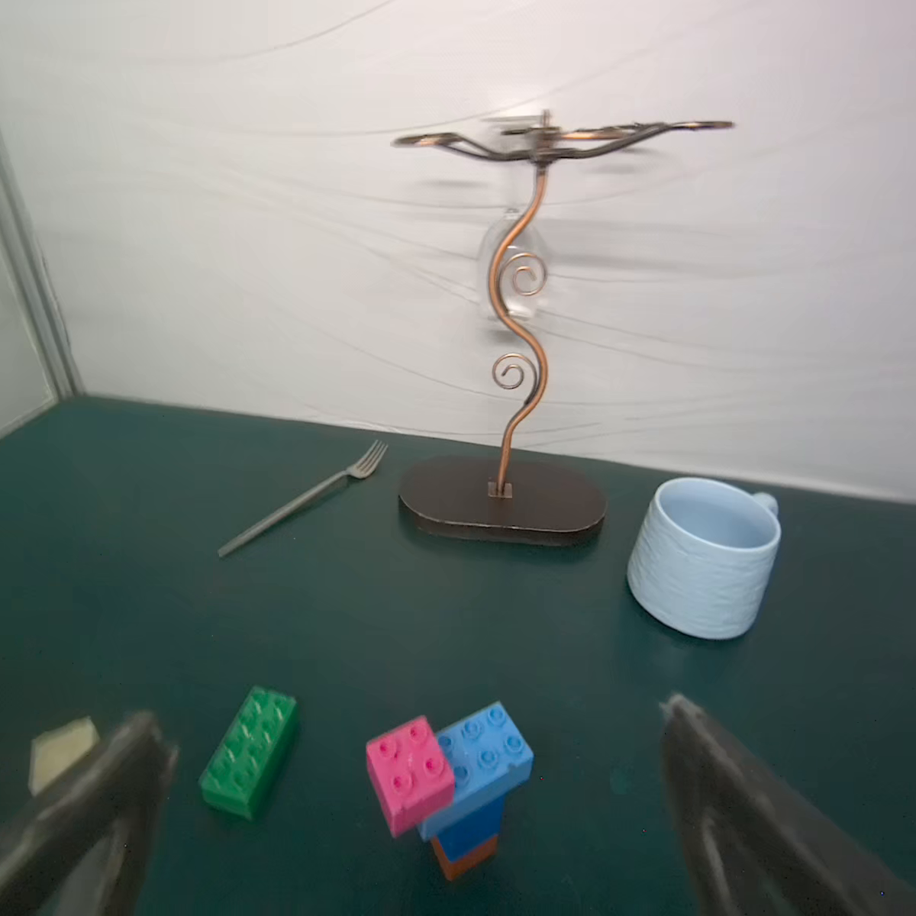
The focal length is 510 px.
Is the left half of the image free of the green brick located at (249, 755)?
no
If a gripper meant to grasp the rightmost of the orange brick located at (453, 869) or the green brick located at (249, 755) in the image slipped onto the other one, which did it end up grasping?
the green brick
